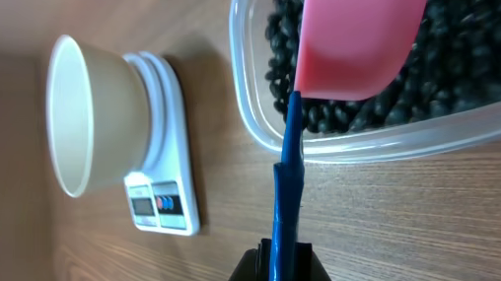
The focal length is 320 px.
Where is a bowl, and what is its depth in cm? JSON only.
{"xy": [454, 132], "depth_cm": 11.3}
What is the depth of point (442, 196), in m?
0.182
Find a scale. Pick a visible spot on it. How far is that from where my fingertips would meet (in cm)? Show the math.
Where the fingertips would meet: at (281, 265), depth ≈ 9.5 cm
Scale: at (160, 186), depth ≈ 37.4 cm
Forward = object depth - fingertip depth = 37.4 - 9.5 = 27.9 cm
Right of the fingertips ≈ -14.3 cm
Down from the fingertips ≈ 1.0 cm
Distance = √(forward² + right² + down²) = √(27.9² + (-14.3)² + 1.0²) = 31.4 cm
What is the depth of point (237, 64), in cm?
18.5
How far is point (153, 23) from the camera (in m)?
0.411
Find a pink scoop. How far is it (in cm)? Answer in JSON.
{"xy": [337, 75], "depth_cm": 11.3}
